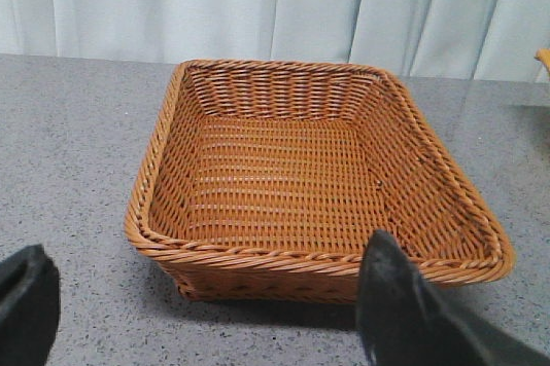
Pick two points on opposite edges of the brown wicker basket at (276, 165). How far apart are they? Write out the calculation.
Physical span ≈ 24.4 cm
Edge pixels: (137, 178), (471, 184)
Span in pixels = √((471 − 137)² + (184 − 178)²) = 334 px
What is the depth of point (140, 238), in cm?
30.1
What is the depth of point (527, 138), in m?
0.594
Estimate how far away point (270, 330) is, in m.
0.332
